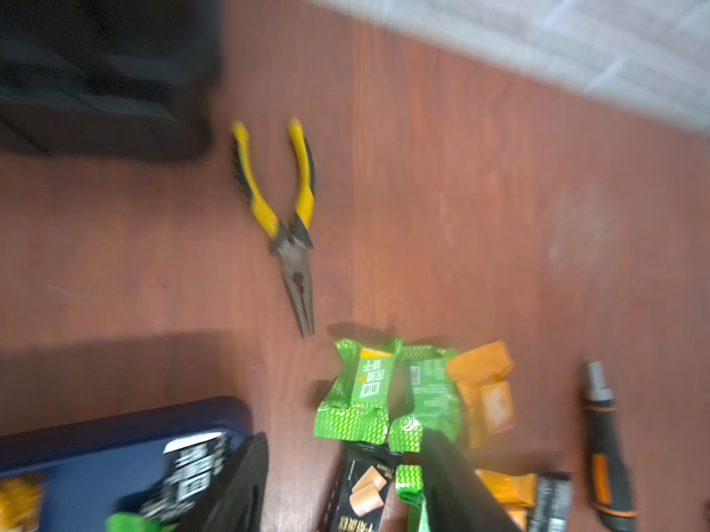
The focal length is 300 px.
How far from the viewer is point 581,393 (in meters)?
0.330

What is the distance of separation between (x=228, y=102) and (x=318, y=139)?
0.076 meters

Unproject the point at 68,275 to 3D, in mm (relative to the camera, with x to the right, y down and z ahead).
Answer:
(-192, 6, 194)

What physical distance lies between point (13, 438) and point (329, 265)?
0.734 ft

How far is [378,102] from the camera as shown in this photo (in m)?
0.290

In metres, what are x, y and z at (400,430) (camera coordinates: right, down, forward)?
(0.037, 0.127, 0.244)

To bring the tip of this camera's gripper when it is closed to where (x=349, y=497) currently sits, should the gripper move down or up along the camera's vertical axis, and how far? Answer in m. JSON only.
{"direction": "down", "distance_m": 0.113}

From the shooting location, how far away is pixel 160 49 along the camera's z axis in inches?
4.61

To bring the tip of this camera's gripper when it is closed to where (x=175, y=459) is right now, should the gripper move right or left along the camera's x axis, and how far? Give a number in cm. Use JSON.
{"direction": "left", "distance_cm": 11.2}

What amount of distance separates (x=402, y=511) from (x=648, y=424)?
32.8 centimetres

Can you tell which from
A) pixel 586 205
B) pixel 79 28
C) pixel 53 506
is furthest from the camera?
pixel 586 205

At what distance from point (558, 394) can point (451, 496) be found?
326mm

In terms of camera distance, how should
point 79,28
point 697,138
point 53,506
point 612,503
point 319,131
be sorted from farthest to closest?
point 697,138 > point 612,503 > point 319,131 > point 53,506 > point 79,28

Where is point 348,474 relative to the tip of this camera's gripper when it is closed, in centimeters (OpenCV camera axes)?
(-0.3, 9.8, 13.2)

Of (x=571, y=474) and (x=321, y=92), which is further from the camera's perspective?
(x=571, y=474)

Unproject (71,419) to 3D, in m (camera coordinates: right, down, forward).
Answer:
(-0.183, 0.093, 0.185)

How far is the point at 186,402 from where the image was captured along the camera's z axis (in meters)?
0.207

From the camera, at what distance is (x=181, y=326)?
0.696 feet

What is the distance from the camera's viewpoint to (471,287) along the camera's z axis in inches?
11.78

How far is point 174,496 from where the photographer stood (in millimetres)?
181

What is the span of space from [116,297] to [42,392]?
0.067m

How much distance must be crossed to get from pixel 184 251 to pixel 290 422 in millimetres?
146

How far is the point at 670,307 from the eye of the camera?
0.400 m

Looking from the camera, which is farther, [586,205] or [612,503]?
[586,205]

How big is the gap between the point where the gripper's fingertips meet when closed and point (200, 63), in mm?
153

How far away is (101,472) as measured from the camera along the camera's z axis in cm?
18.4
